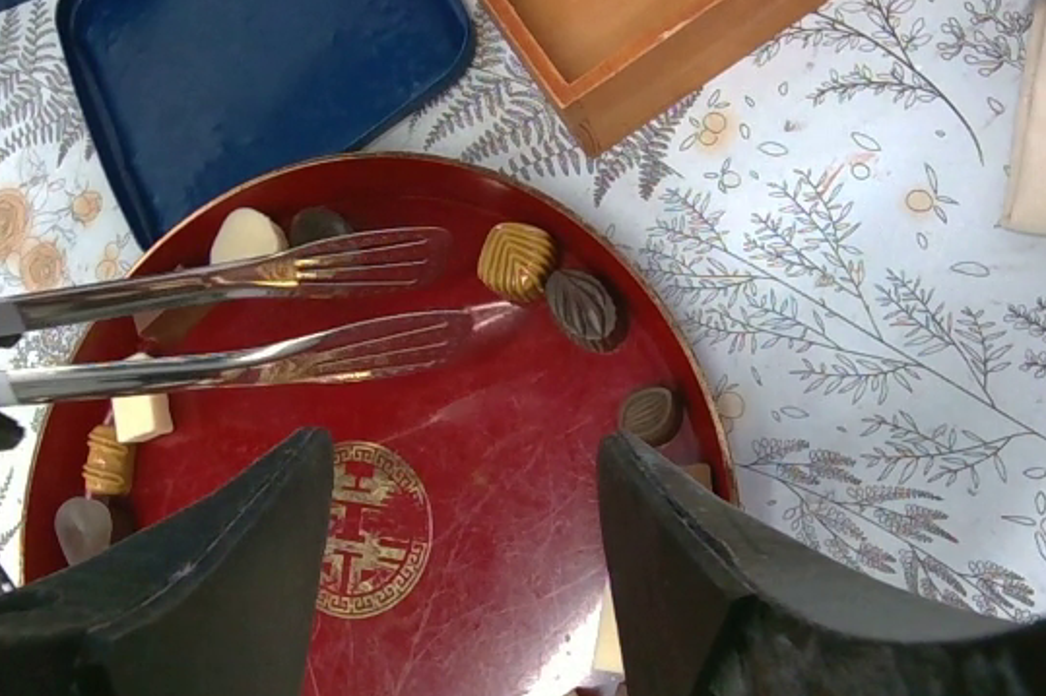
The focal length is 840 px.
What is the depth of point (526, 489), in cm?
31.8
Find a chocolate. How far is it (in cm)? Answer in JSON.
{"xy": [577, 293], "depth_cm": 30.9}
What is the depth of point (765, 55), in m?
0.319
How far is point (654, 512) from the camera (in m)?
0.104
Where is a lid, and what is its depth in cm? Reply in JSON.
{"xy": [268, 26], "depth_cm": 40.4}
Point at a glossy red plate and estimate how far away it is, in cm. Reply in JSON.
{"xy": [462, 565], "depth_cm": 32.1}
